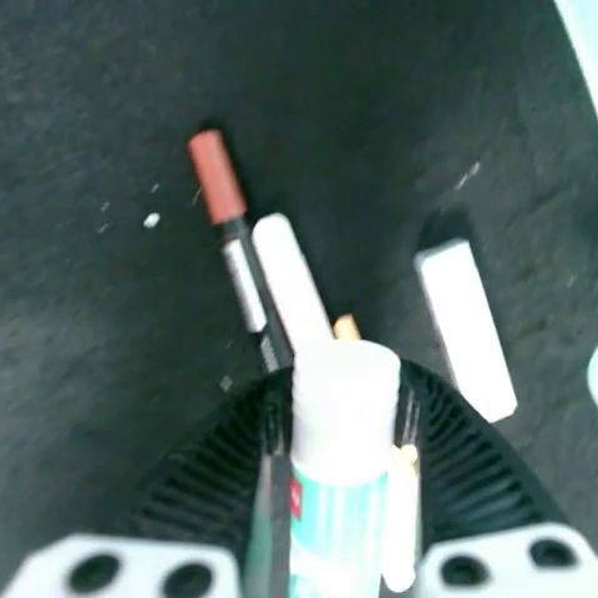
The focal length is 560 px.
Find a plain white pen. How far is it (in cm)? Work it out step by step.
Position in the image: (290, 282)
Edge pixels: (270, 288), (310, 272)
Span in pixels = sqrt((310 - 270)^2 + (288 - 272)^2) = 43 px
Real span: about 1.5 cm
Depth = focal length * real span / span in pixels = 560 * 1.5 / 43 = 19.5 cm
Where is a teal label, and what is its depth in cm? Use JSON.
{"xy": [333, 500], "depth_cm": 12.0}
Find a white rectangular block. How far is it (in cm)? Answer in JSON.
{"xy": [466, 325], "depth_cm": 20.1}
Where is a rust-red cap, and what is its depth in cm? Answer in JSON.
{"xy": [218, 178], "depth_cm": 18.3}
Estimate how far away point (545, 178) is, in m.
0.20
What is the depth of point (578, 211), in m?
0.21
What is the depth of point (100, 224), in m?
0.19
